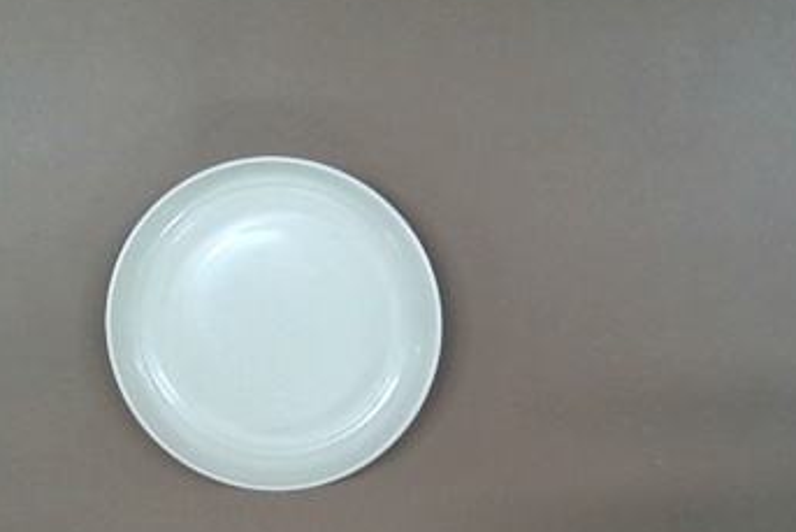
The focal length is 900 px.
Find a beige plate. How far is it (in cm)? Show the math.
Location: (275, 321)
Edge pixels: (105, 325), (444, 325)
Size in pixels = 444 - 105 = 339 px
Physical size ≈ 20.3 cm
Distance = focal length · physical size / size in pixels = 900 · 20.3 / 339 = 53.9 cm
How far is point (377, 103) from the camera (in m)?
0.53
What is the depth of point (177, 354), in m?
0.56
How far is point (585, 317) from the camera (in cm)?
55.3
